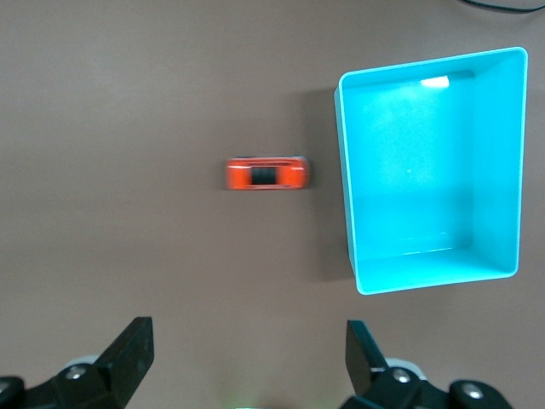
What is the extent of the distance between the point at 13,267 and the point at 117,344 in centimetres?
63.7

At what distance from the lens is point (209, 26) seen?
1.645ft

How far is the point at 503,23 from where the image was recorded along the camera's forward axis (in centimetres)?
49.9

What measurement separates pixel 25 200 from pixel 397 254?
66.1 cm

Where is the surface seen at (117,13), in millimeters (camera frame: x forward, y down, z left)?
(497, -294, 240)

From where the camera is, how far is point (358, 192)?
0.564m

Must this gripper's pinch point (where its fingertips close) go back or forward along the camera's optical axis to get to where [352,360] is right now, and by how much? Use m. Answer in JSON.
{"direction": "back", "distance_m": 0.029}

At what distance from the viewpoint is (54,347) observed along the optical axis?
63.8 centimetres

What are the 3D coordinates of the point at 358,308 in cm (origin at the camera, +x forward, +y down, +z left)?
(61.6, 19.1, -15.8)

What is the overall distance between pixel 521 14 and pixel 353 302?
535mm

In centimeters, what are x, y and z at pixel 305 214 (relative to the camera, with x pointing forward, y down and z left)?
(57.3, 1.5, -5.4)

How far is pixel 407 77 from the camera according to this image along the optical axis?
0.500 meters

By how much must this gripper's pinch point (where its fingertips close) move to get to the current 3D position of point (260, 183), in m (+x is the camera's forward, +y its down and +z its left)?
(0.344, -0.094, 0.011)

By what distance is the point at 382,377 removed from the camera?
0.104 m

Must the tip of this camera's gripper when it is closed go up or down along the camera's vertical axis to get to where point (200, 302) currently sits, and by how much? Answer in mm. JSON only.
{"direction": "down", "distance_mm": 120}

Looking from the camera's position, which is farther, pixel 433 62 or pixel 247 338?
pixel 247 338

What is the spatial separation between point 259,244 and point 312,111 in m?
0.244

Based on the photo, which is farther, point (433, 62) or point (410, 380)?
point (433, 62)

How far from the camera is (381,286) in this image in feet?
1.646

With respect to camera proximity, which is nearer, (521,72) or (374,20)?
(521,72)

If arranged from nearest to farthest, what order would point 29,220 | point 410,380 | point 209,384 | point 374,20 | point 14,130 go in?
point 410,380 < point 374,20 < point 14,130 < point 29,220 < point 209,384

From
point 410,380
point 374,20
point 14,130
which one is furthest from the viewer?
point 14,130

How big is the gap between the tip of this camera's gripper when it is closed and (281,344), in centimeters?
51.6

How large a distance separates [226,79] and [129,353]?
1.546ft

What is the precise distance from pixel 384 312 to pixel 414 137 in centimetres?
32.3

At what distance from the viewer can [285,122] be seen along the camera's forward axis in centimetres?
53.6

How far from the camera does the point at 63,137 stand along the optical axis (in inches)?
21.33
